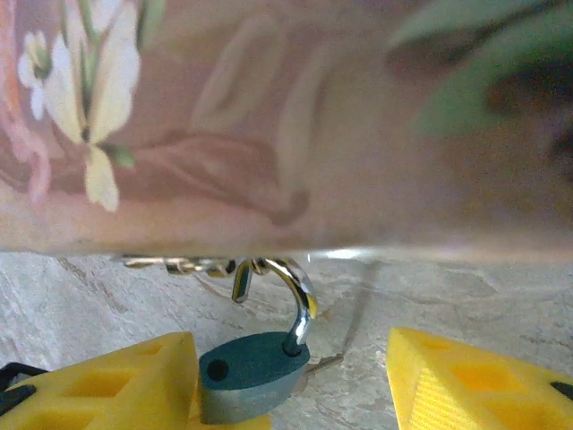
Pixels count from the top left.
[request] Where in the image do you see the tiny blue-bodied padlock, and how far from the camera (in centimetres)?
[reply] (246, 377), 9cm
